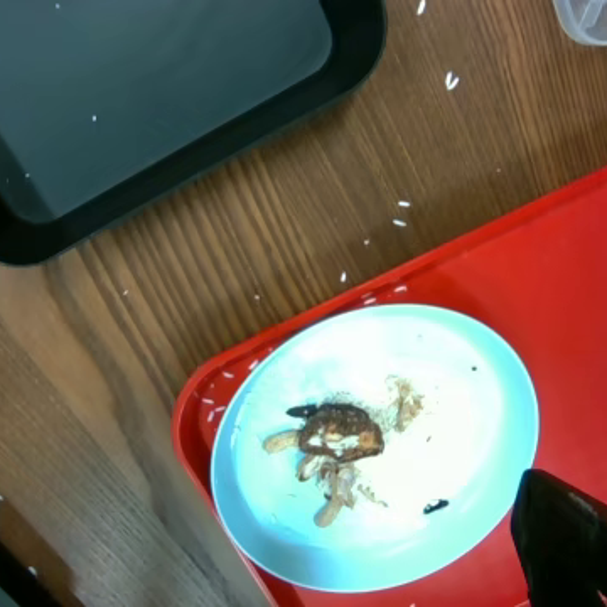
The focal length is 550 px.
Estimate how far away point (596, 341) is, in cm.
31.6
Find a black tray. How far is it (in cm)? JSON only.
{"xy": [21, 238], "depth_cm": 24.3}
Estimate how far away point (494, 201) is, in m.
0.281
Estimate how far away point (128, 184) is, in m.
0.250
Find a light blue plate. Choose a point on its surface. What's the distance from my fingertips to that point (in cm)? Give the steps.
Where the fingertips would meet: pixel (247, 498), depth ~ 9.5 cm
Light blue plate: pixel (425, 344), depth ~ 29.2 cm
Forward = object depth - fingertip depth = 29.2 - 9.5 = 19.7 cm
Right of the fingertips ~ 9.3 cm
Down from the fingertips ~ -1.2 cm
Straight-line distance = sqrt(forward**2 + right**2 + down**2) = sqrt(19.7**2 + 9.3**2 + (-1.2)**2) = 21.8 cm
